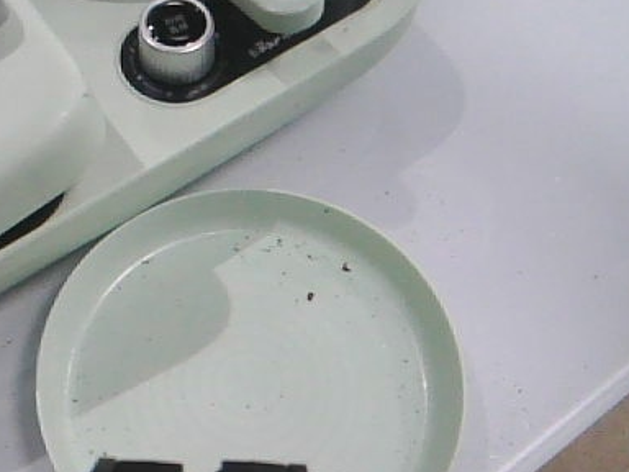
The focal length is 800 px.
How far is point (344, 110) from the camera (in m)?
0.424
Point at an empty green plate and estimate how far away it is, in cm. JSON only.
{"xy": [251, 374], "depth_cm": 36.2}
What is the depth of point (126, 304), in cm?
37.3
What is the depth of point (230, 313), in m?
0.372
